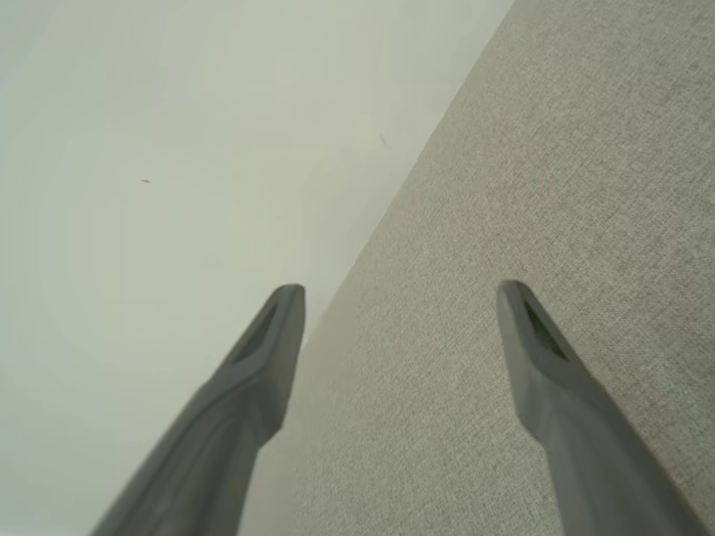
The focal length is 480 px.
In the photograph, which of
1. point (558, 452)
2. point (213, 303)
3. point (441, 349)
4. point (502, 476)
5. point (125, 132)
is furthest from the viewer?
point (213, 303)

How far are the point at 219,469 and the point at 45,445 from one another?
3.563 feet

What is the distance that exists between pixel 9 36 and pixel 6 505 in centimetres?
97.0

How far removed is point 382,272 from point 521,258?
0.176 metres

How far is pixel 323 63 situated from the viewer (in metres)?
0.571

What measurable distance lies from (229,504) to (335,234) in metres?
0.628

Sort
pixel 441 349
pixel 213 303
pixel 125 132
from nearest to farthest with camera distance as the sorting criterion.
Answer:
pixel 441 349
pixel 125 132
pixel 213 303

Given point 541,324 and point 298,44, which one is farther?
point 298,44

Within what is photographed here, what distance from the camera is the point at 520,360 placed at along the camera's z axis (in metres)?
0.086

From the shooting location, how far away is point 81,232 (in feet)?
2.294

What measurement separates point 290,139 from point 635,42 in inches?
18.73

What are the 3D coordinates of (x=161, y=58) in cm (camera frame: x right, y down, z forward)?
(-22.0, -23.8, 57.4)

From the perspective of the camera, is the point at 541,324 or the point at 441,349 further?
the point at 441,349

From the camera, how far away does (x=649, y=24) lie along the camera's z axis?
0.633 feet

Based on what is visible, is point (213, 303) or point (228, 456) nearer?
point (228, 456)

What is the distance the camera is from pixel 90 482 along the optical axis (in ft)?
3.331

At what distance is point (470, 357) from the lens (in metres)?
0.228

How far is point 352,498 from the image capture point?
11.35 inches

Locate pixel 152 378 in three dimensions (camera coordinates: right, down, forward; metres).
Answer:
(-0.347, 0.188, 0.851)

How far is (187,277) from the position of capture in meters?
0.738

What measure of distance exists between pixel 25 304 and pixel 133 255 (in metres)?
0.201

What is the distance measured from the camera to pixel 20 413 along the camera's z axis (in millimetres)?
899

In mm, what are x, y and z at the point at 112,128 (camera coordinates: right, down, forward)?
(-295, -170, 621)
